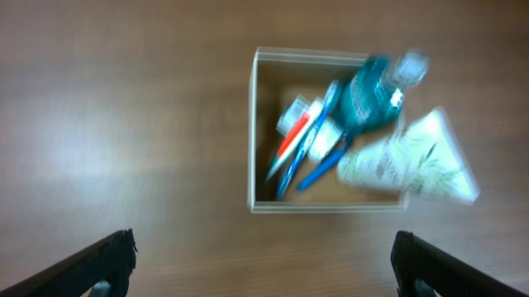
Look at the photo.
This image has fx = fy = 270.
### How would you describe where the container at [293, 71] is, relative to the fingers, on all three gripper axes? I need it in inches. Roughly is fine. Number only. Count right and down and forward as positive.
1, 0, 12

